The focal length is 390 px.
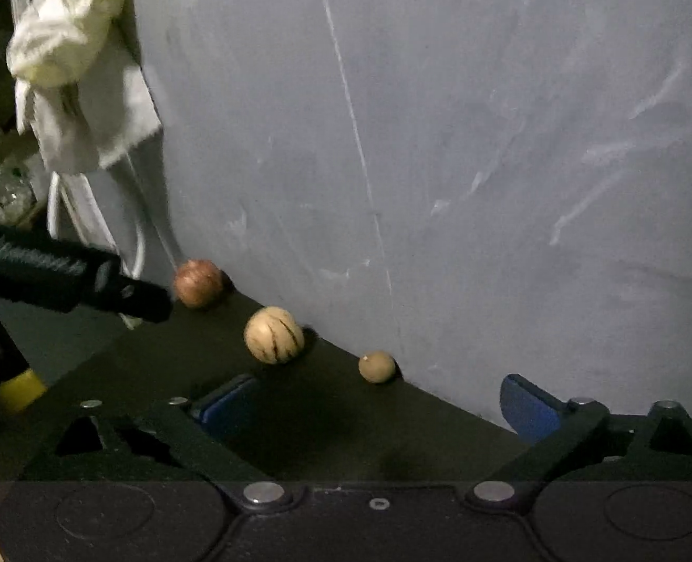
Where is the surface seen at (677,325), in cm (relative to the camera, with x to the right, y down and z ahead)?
(14.2, 1.9, 12.4)

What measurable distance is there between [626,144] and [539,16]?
0.189 ft

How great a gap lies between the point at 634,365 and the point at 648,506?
14.5 cm

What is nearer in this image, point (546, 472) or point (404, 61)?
point (546, 472)

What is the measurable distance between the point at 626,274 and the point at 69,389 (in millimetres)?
561

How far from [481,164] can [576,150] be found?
0.046 m

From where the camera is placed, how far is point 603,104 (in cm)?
10.9

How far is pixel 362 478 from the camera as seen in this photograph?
0.239 meters

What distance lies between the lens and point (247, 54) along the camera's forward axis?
0.784 ft

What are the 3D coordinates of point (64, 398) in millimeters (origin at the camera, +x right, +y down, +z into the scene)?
(-358, 145, 385)

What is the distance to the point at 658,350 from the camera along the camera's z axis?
0.446 feet

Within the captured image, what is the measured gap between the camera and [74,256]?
139 mm

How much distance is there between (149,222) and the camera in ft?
2.224

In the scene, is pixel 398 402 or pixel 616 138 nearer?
pixel 616 138

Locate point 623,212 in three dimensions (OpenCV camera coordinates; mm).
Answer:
(108, -27, 125)

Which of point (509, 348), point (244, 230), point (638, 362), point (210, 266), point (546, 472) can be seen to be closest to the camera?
point (546, 472)

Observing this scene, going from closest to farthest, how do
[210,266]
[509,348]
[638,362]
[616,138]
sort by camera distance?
[616,138] < [638,362] < [509,348] < [210,266]

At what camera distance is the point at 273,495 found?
55mm

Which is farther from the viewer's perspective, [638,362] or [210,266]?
[210,266]

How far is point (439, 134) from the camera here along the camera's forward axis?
172 millimetres

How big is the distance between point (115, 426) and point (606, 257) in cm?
18.0

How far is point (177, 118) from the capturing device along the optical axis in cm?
38.0

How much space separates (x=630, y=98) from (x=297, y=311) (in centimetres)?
34.4
